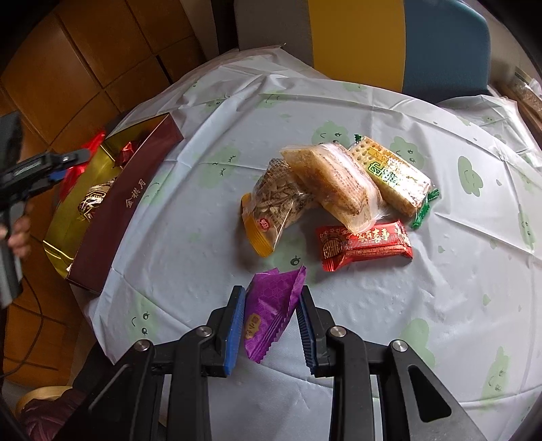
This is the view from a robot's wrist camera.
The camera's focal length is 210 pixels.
Prompt: Please compute the straight-line distance between point 428,117 and the green-labelled cracker pack near 393,173. Round it.
Response: about 19 centimeters

Prompt: Can you see whether the green-labelled cracker pack near 393,173 or the purple packet near 268,312 is farther from the camera?
Response: the green-labelled cracker pack

Prompt: Depth reading at the wrapped cake near 335,183? Round it.
Response: about 14 centimeters

Prompt: What depth does the camera see the white cloud-print tablecloth near 407,305 at? Round it.
Response: about 13 centimeters

Prompt: What is the Euclidean distance between the red bar near 366,244 and the seed packet near 278,200? Round it.
Response: about 7 centimeters

